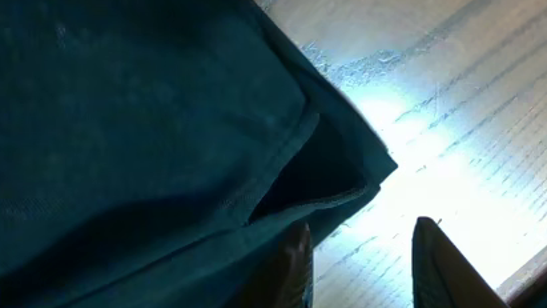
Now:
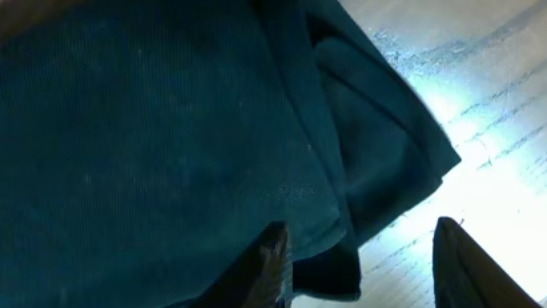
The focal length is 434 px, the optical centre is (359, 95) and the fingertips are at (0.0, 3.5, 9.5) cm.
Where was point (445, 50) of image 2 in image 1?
[373, 59]
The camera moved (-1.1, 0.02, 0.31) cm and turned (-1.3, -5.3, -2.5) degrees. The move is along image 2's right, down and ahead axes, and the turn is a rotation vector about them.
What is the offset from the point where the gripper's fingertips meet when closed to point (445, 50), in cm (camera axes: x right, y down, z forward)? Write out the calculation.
Same point in image 1: (373, 59)
Lens distortion: small
Corrected for the turn = (373, 59) rotated by (1.3, 5.3, 2.5) degrees = (415, 50)
Parallax in x = 415 - 445 = -30 px
Pixels from centre = 415 - 359 = 56 px
Depth = (focal length * move right - pixels from centre * move ahead) / parallax = (434 * (-1.1) - 56 * 0.31) / (-30) = (-477.4 - 17.36) / (-30) = -494.76 / (-30) = 16.5 cm
Right of the camera = (x - centre x) * depth / focal length = (445 - 359) * 16.5 / 434 = 3.3 cm
Down from the camera = (y - centre y) * depth / focal length = (50 - 95) * 16.5 / 434 = -1.7 cm
Offset = (right, down, depth) - fingertips = (3.3, -1.7, 16.5) - (0.0, 3.5, 9.5) = (3.3, -5.2, 7.0) cm
Between the fingers? no
